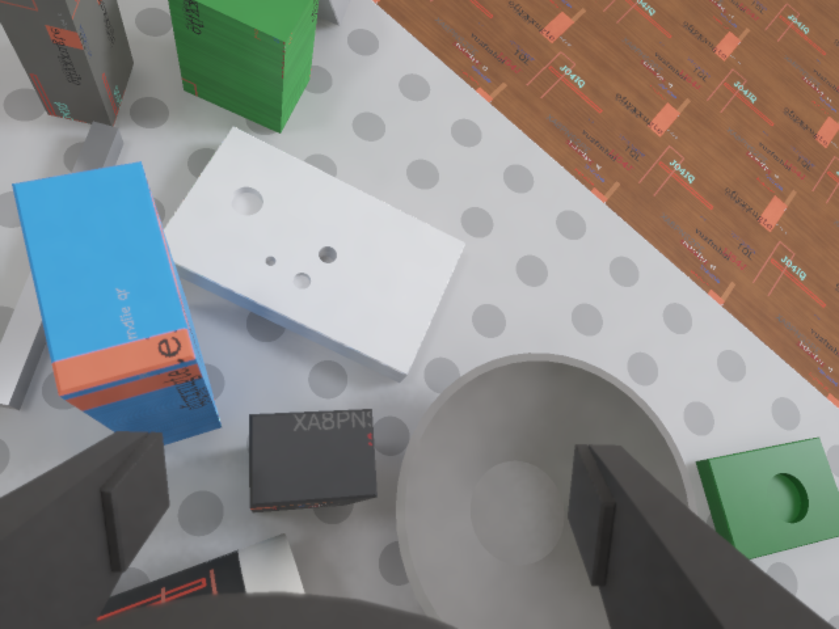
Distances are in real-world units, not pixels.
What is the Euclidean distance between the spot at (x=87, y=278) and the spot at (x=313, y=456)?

7.2 centimetres

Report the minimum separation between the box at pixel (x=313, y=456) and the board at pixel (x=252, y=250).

3.1 centimetres

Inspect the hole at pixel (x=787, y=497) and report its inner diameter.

2.1 centimetres

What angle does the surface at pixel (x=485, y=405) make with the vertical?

44 degrees

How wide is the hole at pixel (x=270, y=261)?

0.4 centimetres

